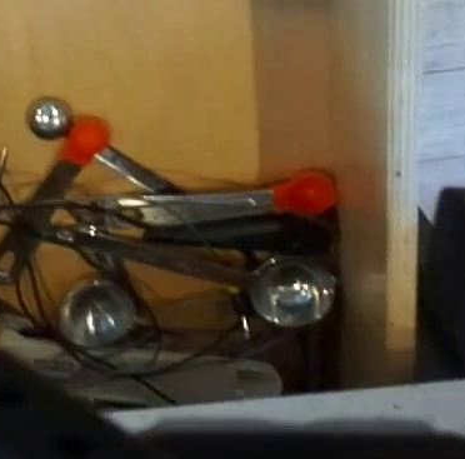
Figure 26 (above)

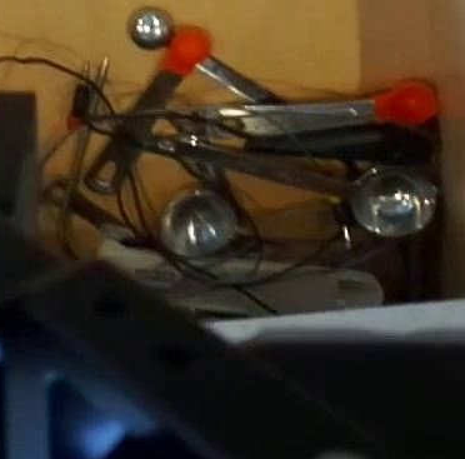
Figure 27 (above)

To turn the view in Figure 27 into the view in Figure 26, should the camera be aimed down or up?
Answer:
Up
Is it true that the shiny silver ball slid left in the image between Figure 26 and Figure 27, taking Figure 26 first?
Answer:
No
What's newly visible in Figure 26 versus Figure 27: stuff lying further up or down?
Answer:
Up
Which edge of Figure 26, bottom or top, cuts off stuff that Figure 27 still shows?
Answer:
Bottom
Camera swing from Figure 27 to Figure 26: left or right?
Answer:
Right
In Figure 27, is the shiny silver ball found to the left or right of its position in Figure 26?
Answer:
Right
